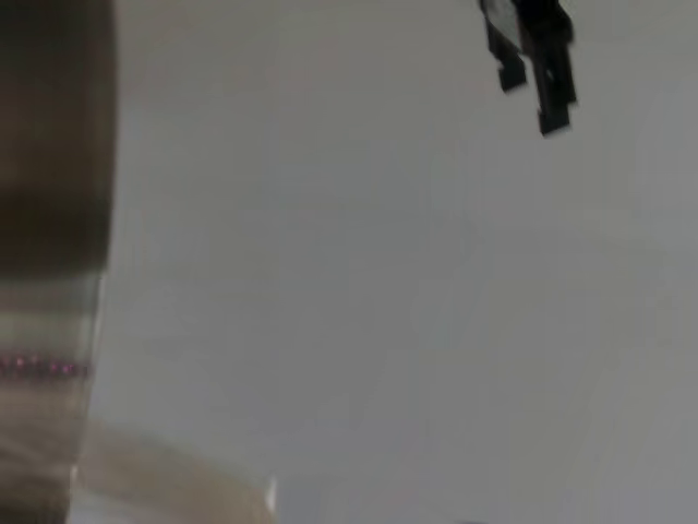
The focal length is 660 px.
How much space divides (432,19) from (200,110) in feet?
0.506

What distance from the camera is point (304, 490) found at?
1.415 ft

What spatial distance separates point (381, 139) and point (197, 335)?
0.559 feet

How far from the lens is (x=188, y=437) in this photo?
1.406 ft

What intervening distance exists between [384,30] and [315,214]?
4.77 inches

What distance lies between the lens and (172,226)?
40.7 cm

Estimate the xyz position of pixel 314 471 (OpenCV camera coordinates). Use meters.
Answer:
(-0.027, 0.136, 0.436)

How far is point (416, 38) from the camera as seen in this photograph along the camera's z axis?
41.3 centimetres

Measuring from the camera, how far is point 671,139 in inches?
17.57

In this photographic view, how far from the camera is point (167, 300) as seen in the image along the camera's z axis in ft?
1.359

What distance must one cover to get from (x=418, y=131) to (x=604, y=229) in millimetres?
145

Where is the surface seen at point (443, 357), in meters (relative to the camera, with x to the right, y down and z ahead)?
(0.059, 0.064, 0.446)

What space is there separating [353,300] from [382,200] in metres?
0.068

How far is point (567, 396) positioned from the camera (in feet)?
1.520

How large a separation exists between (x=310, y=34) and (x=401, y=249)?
145 mm

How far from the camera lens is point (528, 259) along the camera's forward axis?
1.461ft

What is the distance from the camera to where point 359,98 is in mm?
413

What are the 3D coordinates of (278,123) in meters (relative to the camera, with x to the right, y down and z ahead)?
(-0.048, -0.086, 0.407)
